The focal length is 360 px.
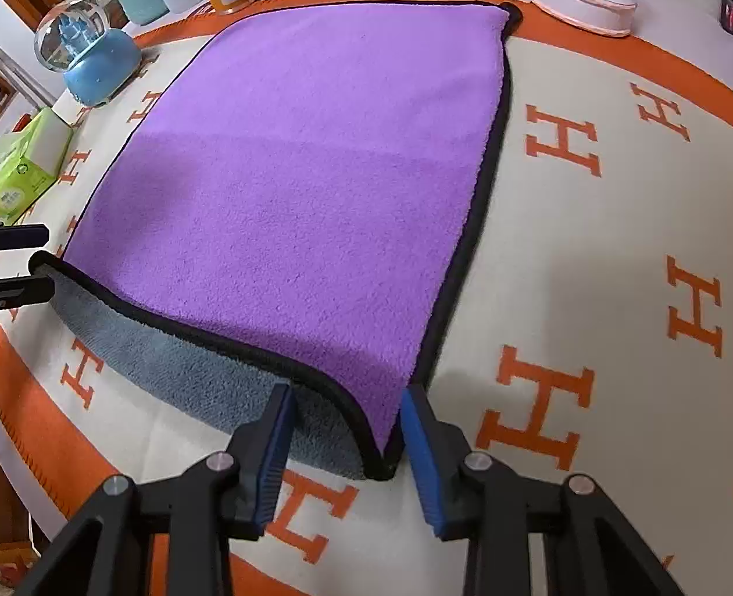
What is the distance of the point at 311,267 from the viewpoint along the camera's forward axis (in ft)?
0.549

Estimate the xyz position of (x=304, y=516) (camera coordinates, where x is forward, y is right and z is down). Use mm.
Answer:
(135, -26, 97)

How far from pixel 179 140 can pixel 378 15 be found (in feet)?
0.623

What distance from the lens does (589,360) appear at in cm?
13.4

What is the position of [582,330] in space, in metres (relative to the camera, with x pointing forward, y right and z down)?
(0.139, 0.097, 0.014)

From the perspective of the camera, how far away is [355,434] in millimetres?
116

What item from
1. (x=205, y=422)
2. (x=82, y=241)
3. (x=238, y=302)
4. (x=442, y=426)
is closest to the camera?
(x=442, y=426)

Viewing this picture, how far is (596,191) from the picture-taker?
0.156 metres

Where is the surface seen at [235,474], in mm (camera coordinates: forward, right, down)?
(69, -29, 40)

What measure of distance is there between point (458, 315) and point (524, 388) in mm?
43

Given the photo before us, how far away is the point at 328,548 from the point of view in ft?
0.422

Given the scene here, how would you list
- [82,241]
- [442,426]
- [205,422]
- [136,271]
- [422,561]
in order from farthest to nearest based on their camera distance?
[82,241]
[136,271]
[205,422]
[422,561]
[442,426]

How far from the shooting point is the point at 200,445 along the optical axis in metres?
0.153

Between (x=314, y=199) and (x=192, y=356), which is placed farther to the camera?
(x=314, y=199)

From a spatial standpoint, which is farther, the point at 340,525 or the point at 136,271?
the point at 136,271

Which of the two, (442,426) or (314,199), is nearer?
(442,426)

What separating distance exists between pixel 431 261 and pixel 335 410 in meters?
0.079

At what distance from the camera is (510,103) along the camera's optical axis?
0.594ft

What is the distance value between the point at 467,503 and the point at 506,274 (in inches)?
4.39

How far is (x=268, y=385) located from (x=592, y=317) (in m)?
0.142

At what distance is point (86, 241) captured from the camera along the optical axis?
21.1cm

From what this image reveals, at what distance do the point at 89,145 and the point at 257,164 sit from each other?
25.5 cm

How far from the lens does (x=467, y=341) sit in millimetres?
147
